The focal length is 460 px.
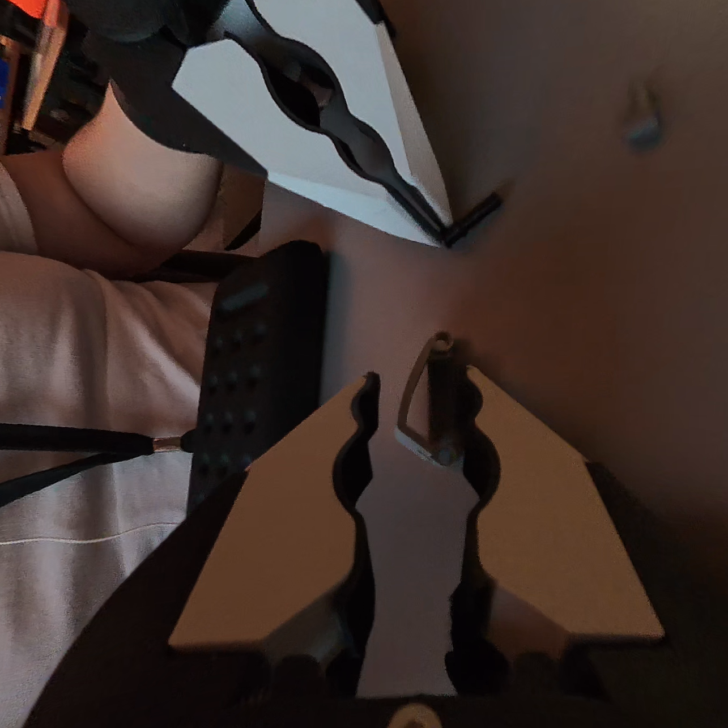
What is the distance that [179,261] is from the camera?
523 mm

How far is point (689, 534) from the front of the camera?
94mm

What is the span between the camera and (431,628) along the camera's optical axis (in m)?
0.144

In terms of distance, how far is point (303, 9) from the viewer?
6.29 inches

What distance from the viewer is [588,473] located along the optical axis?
0.085m

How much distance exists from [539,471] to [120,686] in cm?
7.5

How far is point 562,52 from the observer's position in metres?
0.154

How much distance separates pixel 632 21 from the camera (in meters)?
0.137

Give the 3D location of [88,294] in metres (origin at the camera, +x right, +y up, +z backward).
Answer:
(-0.180, 0.041, -0.345)

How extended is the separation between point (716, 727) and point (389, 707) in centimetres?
3.9

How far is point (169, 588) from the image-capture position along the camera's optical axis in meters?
0.071

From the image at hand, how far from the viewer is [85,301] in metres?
0.339

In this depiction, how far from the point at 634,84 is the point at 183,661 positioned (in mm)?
172

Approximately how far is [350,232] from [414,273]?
2.13 inches

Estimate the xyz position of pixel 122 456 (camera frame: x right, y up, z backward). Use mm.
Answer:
(-141, -60, -293)

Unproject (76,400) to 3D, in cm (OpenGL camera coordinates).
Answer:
(-16.8, -2.7, -30.1)

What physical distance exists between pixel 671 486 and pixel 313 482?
8.6 cm

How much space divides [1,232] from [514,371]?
0.378m
